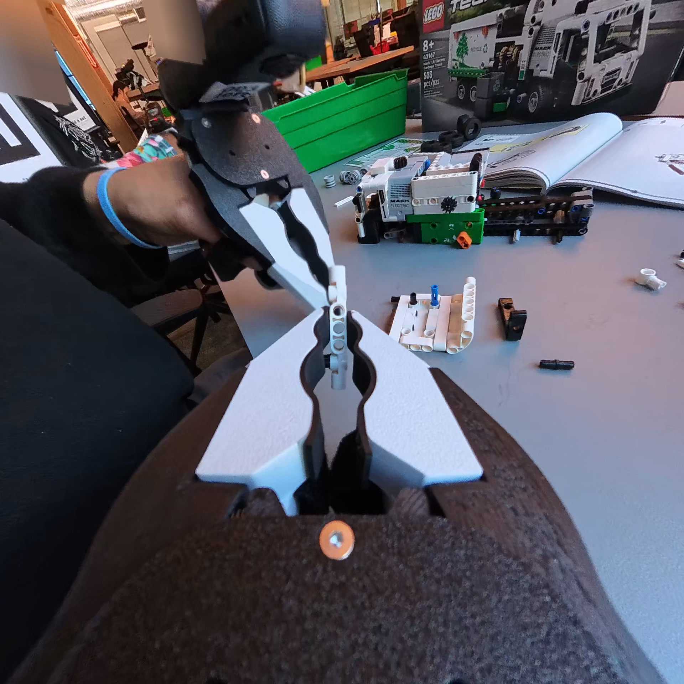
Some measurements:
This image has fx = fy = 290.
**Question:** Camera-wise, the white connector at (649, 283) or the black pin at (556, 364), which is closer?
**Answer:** black pin

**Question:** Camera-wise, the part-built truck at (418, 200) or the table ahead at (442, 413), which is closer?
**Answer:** table ahead

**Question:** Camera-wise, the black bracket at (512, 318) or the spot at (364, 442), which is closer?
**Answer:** spot at (364, 442)

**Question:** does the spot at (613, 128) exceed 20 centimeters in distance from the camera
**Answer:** Yes

